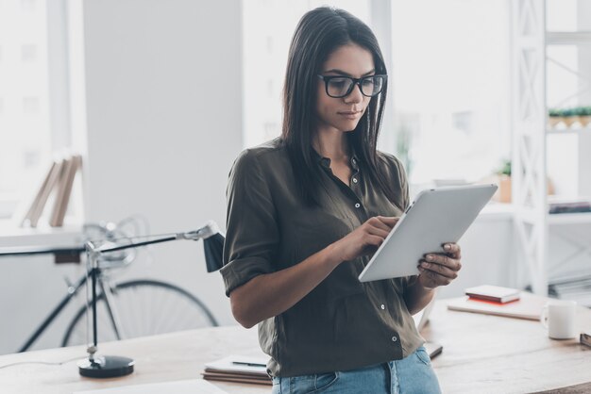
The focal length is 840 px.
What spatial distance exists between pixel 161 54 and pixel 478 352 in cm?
214

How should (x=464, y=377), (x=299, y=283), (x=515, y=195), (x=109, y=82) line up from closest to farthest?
(x=299, y=283), (x=464, y=377), (x=109, y=82), (x=515, y=195)

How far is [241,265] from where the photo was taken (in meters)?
1.54

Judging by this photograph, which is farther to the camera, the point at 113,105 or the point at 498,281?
the point at 498,281

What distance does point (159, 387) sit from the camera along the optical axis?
1.83 metres

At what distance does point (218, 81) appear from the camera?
3791 mm

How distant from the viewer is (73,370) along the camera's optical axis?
205 centimetres

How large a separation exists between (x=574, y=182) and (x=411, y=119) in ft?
3.01

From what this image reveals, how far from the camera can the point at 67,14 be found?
3865 mm

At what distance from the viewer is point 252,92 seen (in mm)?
4223

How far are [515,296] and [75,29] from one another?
225 cm

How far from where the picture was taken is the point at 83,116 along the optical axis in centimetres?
362

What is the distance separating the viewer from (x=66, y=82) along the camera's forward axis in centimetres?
391

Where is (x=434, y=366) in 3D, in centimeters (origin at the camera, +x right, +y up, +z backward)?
(34, -41, -204)

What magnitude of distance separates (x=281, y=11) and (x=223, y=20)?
54 cm

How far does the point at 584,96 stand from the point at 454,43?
750mm

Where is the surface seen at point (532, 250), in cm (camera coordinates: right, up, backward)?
(118, -27, -416)

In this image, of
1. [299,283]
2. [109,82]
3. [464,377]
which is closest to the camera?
[299,283]

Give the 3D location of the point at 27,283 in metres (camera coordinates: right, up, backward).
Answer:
(-1.16, -0.37, -3.63)

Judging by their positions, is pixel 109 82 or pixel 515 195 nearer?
pixel 109 82

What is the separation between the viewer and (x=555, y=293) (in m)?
4.20

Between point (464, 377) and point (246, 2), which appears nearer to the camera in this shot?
point (464, 377)

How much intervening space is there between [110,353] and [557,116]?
2674 millimetres
